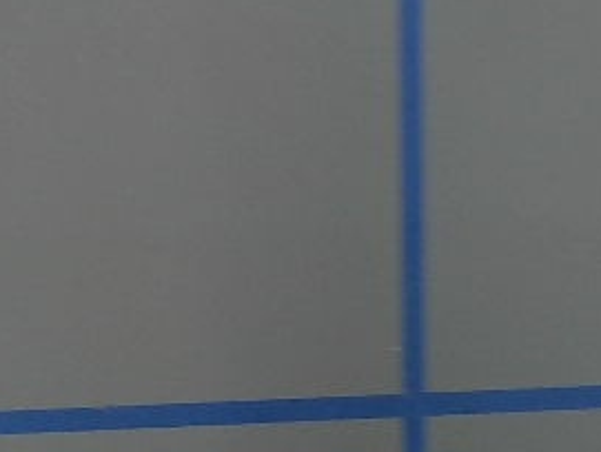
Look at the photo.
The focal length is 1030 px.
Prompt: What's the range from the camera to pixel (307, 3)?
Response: Depth: 441 mm.

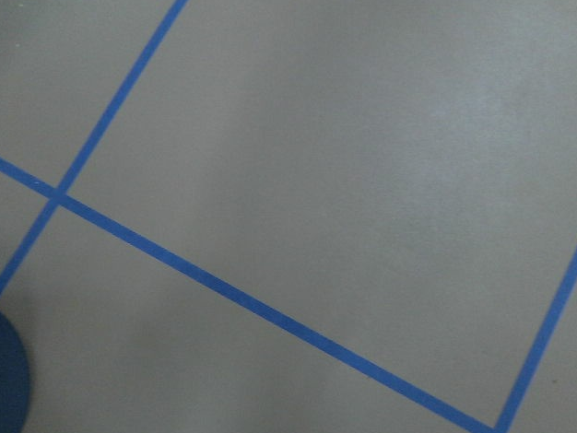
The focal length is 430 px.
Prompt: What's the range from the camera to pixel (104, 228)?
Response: Depth: 346 mm.

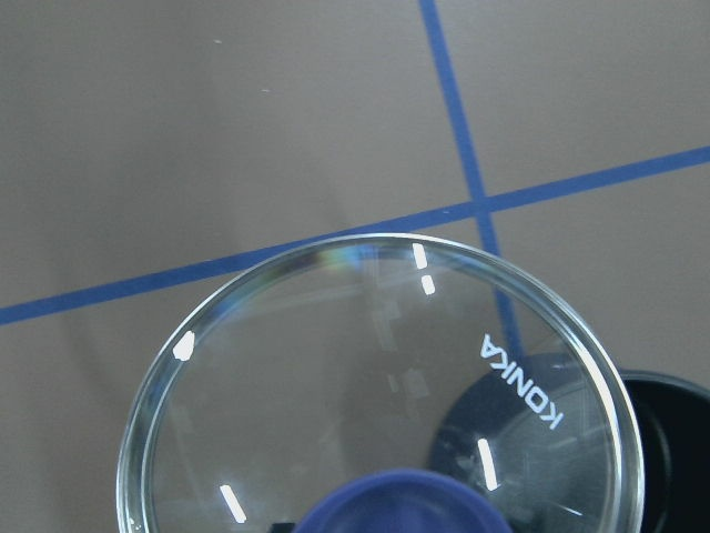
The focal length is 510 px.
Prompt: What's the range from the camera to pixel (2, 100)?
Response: Depth: 308 mm.

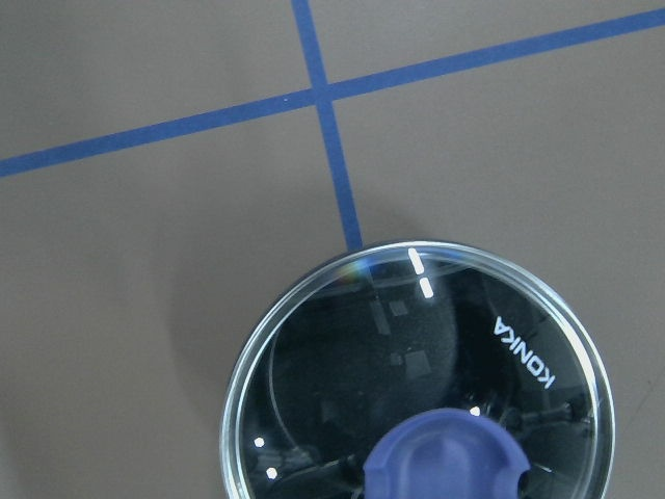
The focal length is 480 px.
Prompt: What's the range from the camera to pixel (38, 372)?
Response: Depth: 299 mm.

